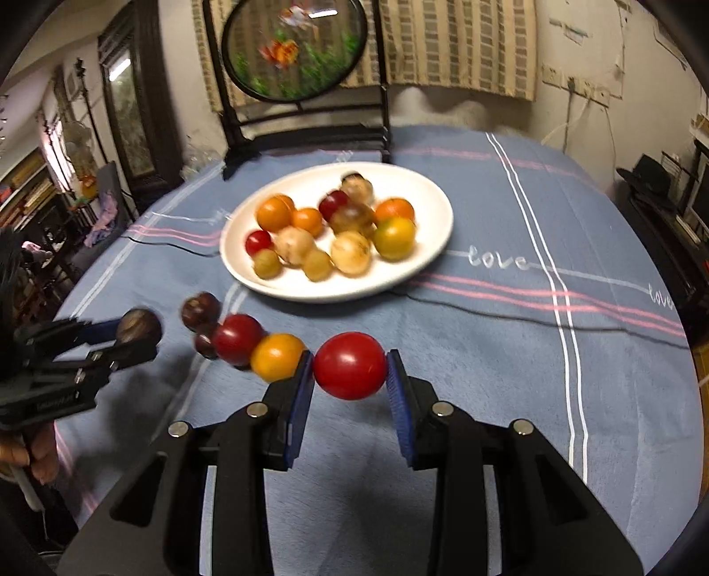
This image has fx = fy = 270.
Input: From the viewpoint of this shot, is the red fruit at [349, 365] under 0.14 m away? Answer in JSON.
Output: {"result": true}
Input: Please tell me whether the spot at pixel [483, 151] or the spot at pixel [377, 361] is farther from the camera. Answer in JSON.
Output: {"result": "spot at pixel [483, 151]"}
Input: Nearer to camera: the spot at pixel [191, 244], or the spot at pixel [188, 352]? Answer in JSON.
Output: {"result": "spot at pixel [188, 352]"}
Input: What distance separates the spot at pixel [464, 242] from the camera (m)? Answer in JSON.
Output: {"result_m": 0.270}
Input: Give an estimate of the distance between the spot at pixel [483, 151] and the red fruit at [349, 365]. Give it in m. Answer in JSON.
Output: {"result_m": 0.504}
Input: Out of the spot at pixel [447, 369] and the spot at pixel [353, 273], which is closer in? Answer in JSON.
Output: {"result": "spot at pixel [447, 369]"}
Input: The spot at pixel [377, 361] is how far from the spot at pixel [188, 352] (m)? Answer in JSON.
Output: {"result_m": 0.195}
